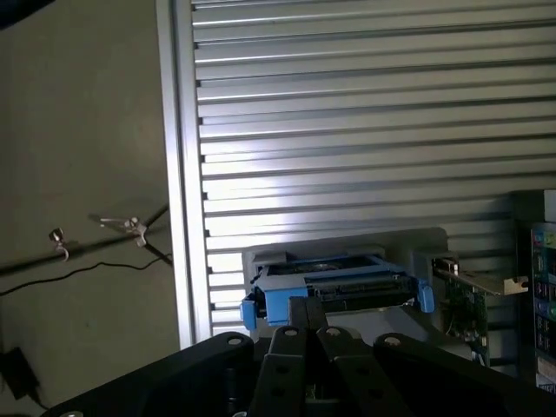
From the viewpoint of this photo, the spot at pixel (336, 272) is 25.6 cm away.
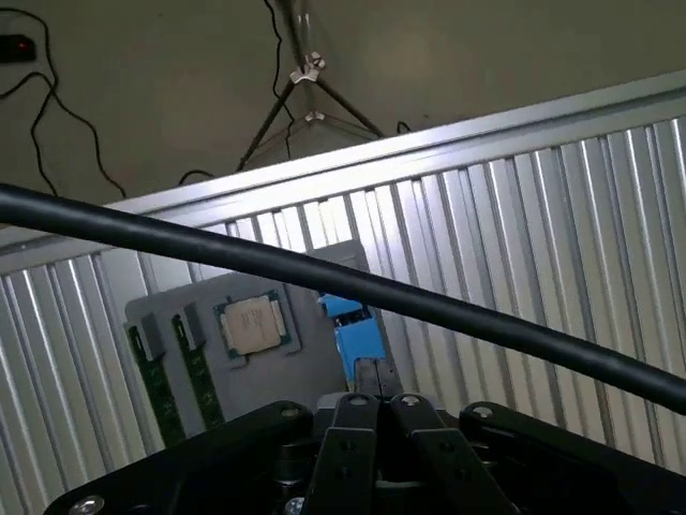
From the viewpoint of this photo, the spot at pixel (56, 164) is 118.9 cm away.
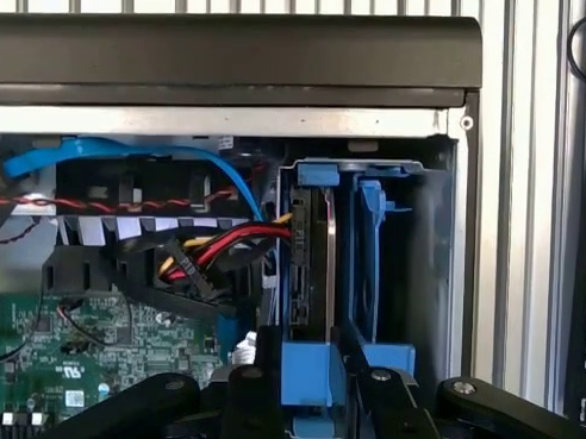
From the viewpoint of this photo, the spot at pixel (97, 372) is 33.3 cm away.
